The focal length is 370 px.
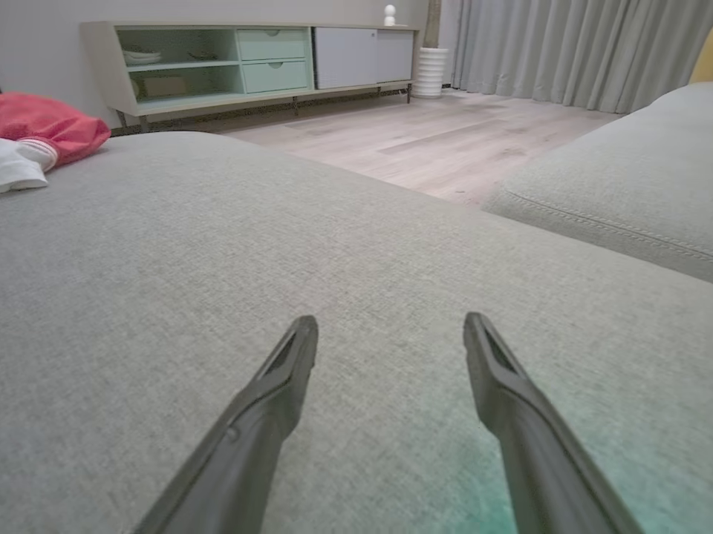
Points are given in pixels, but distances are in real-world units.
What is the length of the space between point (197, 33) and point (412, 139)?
1232 millimetres

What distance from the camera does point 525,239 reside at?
0.731ft

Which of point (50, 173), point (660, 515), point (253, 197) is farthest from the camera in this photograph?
point (50, 173)

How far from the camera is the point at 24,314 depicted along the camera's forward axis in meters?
0.159

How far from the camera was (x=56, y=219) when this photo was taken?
23.9cm

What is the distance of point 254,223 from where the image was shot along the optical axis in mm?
227

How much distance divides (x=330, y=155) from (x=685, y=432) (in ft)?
5.685

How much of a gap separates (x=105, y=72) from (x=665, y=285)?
86.17 inches

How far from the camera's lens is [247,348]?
13.3cm

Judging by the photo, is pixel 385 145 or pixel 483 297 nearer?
pixel 483 297

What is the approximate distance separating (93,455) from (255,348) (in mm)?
54

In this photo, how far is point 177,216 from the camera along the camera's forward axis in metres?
0.236

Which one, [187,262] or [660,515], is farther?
[187,262]

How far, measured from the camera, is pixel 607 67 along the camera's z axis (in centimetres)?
276.9

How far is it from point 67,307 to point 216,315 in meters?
0.067

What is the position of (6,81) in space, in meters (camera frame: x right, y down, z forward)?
(-1.475, -0.785, 1.632)

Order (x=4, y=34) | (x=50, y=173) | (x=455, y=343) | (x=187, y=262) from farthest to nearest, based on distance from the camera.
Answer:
(x=4, y=34)
(x=50, y=173)
(x=187, y=262)
(x=455, y=343)

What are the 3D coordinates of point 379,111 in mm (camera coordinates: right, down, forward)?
(165, -1067, 2597)

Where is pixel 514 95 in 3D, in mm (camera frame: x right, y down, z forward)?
(1429, -1557, 3316)

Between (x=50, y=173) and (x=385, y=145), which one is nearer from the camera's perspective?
(x=50, y=173)

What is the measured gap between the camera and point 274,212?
24.3 cm

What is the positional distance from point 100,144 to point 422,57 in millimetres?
3054

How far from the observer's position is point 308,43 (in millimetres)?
2135
